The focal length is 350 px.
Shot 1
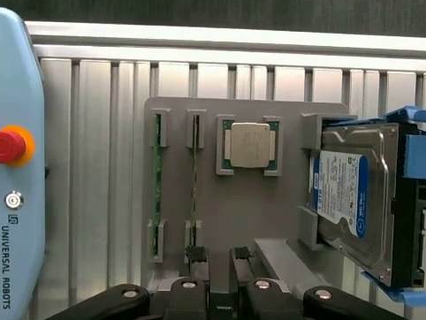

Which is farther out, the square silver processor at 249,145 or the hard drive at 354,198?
The square silver processor.
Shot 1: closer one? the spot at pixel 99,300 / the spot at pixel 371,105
The spot at pixel 99,300.
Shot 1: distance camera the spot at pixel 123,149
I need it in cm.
35.3 cm.
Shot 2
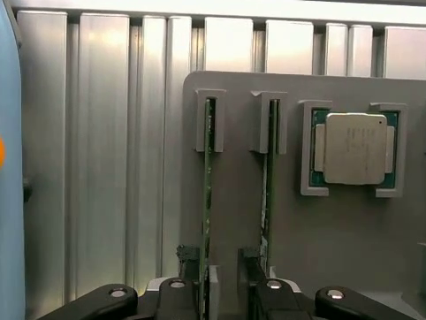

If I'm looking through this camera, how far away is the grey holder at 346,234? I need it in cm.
23.0 cm.
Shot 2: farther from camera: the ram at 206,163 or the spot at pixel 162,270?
The spot at pixel 162,270.
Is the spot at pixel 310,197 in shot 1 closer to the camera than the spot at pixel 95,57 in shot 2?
No.
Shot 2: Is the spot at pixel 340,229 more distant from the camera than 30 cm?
No.
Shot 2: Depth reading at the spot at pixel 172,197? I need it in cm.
22.8 cm.
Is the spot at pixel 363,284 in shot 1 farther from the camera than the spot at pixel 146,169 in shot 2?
Yes.
